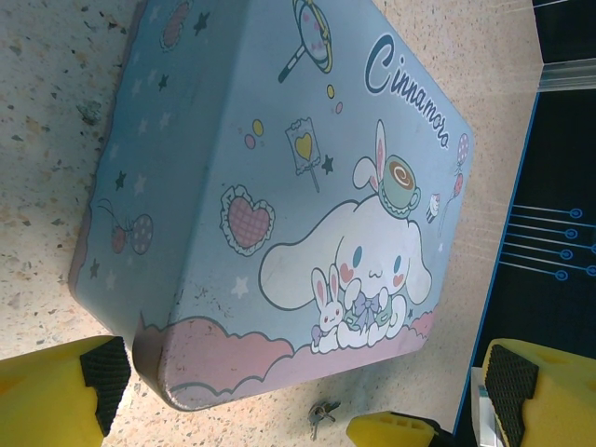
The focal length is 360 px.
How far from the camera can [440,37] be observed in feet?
1.059

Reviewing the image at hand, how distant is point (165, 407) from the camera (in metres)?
0.172

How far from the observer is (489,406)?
221 mm

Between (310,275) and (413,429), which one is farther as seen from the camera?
(413,429)

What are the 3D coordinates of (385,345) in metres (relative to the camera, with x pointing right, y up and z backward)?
(0.040, -0.057, -0.168)

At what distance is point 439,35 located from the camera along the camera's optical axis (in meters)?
0.320

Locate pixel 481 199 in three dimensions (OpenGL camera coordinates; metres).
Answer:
(0.256, 0.032, -0.501)

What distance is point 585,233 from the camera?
1.990 feet

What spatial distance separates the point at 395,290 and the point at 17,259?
0.146 metres

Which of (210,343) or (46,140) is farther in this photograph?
(46,140)

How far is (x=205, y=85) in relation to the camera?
0.302 ft

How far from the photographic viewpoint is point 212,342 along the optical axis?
9.3 cm

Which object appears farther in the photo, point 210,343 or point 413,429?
point 413,429

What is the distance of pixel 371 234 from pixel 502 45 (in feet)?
1.500

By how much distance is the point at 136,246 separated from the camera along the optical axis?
0.101 meters

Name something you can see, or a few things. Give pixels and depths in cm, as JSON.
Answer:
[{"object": "padlock", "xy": [321, 415], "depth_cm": 28.0}]

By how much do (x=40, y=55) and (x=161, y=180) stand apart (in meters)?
0.064

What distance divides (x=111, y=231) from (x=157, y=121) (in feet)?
0.125
